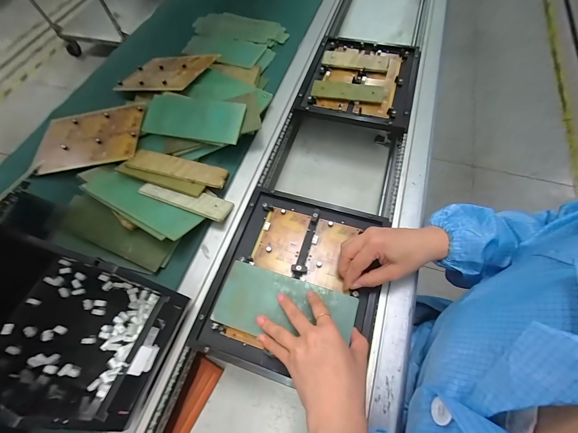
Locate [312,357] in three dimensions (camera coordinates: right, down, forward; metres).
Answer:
(0.024, 0.148, 0.282)

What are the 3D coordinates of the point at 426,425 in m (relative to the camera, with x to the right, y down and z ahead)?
(0.114, 0.173, 0.224)

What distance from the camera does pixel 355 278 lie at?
0.369 meters

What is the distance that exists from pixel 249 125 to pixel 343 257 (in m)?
0.283

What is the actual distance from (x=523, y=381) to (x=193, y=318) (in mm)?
354

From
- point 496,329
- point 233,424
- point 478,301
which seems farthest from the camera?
point 233,424

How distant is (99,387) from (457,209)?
517 mm

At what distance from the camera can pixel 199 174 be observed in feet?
1.533

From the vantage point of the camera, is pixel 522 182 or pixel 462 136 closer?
pixel 522 182

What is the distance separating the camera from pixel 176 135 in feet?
1.608

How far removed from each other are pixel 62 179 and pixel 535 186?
5.310 feet

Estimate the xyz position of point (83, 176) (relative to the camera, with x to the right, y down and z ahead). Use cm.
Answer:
(-34.6, -6.8, 45.4)

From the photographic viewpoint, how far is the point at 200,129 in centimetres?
48.4

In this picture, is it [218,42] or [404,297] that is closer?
[404,297]

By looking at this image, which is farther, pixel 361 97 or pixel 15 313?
pixel 361 97

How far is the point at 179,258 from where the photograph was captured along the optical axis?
1.407 ft

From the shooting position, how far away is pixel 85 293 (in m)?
0.393

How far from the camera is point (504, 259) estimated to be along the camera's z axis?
13.60 inches

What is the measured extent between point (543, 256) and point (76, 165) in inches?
26.62

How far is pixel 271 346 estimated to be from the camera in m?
0.339

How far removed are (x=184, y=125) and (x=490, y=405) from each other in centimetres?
53.7

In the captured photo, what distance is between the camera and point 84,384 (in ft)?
1.120

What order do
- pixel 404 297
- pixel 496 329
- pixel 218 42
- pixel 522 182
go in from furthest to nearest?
pixel 522 182 > pixel 218 42 > pixel 404 297 > pixel 496 329
